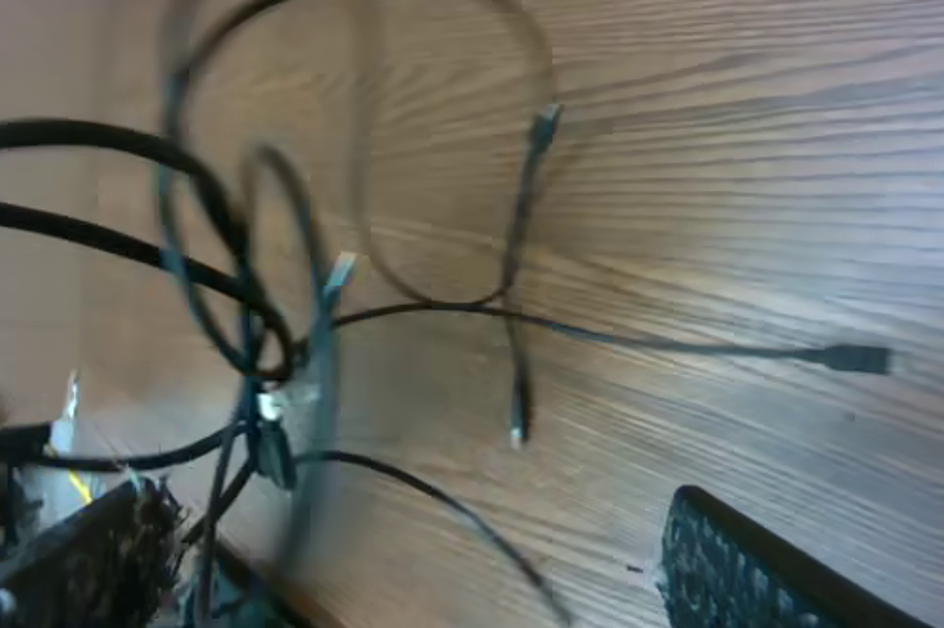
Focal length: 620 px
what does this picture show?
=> it shows a gripper's view of tangled dark cables with connectors on a wood-grain surface.
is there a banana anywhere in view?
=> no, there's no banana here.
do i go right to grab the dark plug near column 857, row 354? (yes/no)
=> Yes.
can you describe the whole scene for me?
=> a bunch of dark cables lies tangled on the left side of a brown wood-grain surface, with a few connector ends sticking out to the right. two dark, worn-looking gripper fingers poke in from the bottom corners. the image is fairly blurry.
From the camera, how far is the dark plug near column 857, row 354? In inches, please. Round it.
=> 11 inches.
